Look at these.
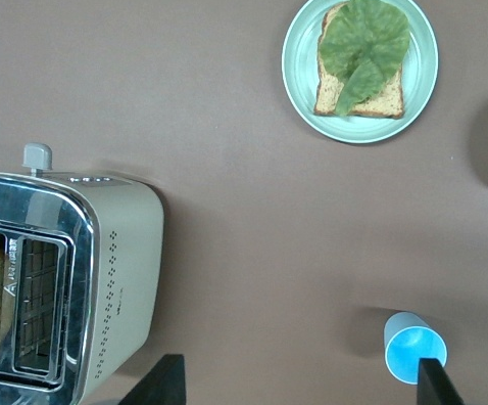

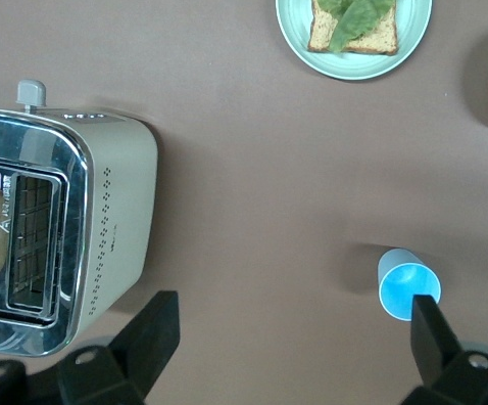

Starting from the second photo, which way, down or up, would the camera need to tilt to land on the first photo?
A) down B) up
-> B
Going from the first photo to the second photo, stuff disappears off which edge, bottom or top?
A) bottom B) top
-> B
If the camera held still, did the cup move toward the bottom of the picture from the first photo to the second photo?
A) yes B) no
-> B
